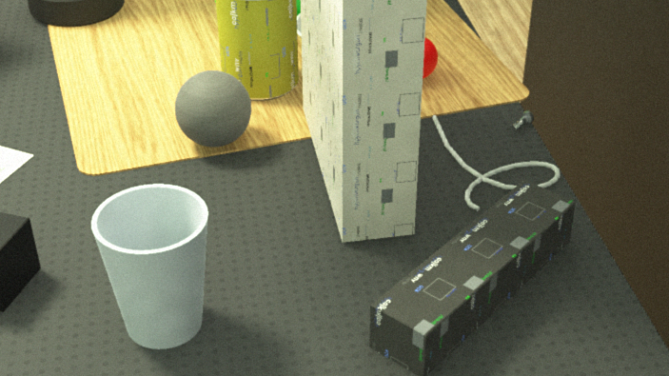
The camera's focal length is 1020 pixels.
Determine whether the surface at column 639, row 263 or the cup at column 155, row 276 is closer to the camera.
the cup at column 155, row 276
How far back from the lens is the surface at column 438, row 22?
110.0 cm
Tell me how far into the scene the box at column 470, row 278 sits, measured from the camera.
69.6 cm
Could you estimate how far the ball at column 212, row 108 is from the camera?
85.6 cm
